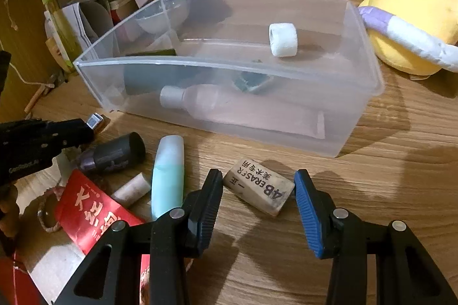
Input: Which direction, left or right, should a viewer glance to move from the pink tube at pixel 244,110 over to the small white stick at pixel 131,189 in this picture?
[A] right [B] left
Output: [B]
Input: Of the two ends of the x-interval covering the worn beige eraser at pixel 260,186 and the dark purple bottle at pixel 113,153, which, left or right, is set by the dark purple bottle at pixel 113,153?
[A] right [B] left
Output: [B]
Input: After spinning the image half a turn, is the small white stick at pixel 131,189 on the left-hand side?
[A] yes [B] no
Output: [B]
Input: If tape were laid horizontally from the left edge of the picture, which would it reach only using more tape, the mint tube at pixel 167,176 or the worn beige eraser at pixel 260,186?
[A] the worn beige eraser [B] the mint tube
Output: [A]
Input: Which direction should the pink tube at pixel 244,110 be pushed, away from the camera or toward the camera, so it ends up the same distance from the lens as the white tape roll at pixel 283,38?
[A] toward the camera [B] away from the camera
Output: [B]
